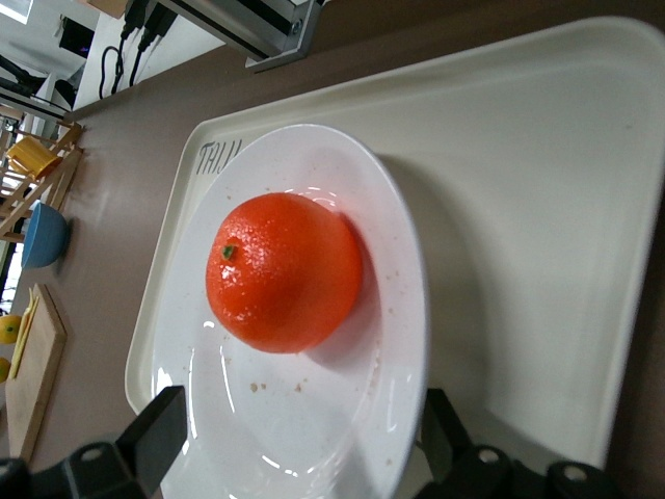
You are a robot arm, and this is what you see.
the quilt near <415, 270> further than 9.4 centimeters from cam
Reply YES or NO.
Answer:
This image doesn't seem to have a quilt in it.
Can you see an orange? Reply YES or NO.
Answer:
YES
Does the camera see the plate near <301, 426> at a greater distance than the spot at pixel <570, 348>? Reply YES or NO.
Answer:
YES
